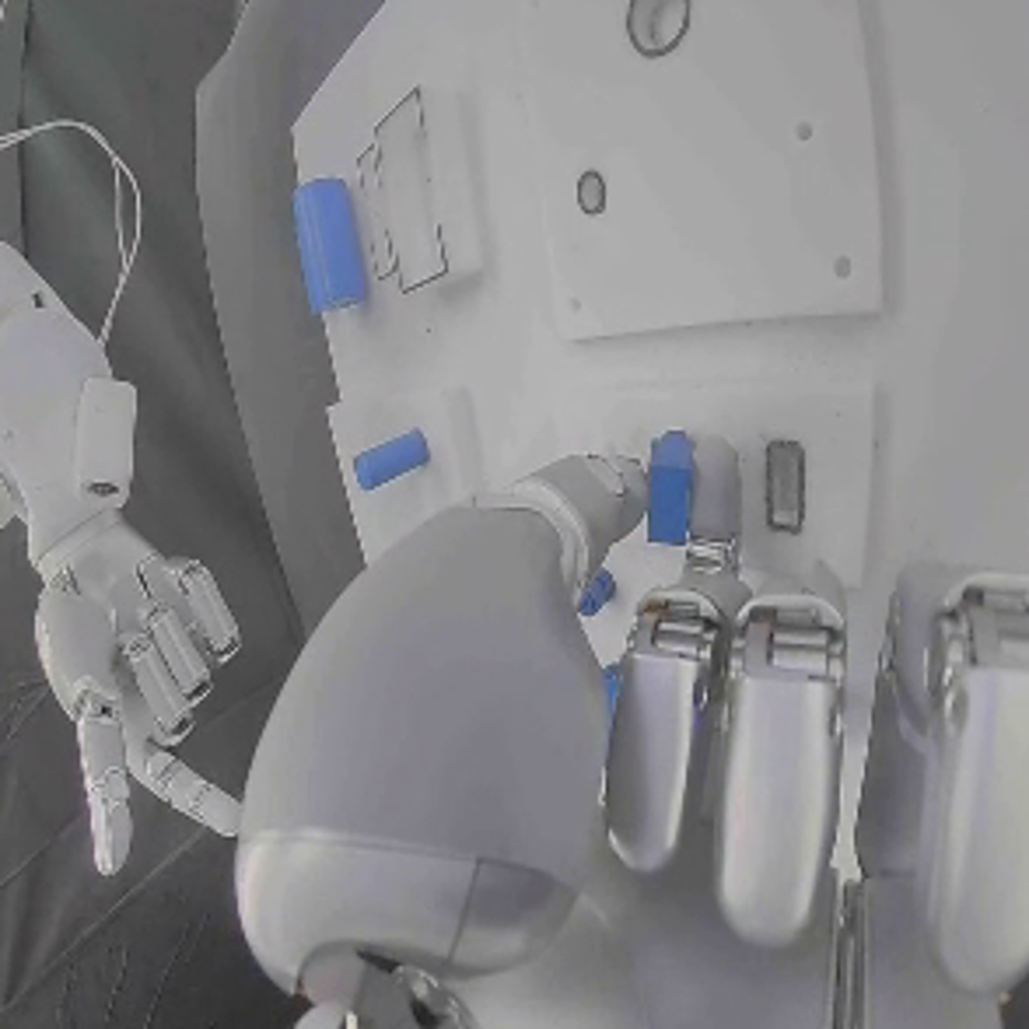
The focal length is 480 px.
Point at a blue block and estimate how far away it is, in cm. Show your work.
Location: (327, 236)
Opposite edges: (317, 180), (340, 307)
Span in pixels = sqrt((340 - 317)^2 + (307 - 180)^2) = 129 px
Actual span: about 5.5 cm
Distance from the camera = focal length * actual span / span in pixels = 480 * 5.5 / 129 = 20.5 cm
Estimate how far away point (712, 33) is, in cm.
9.4
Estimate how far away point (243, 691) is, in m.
1.002
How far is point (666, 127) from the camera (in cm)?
11.1
